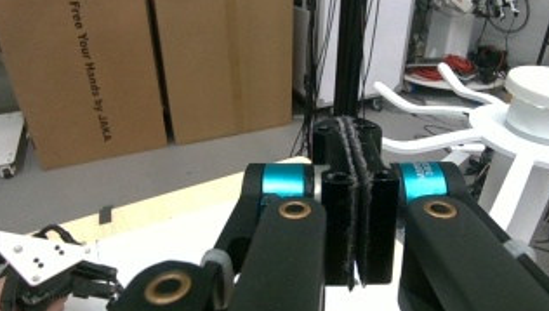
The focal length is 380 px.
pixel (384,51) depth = 254 cm.
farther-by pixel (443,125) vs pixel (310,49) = 103 cm.
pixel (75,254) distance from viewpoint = 44 cm.
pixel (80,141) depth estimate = 205 cm.
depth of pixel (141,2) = 185 cm.
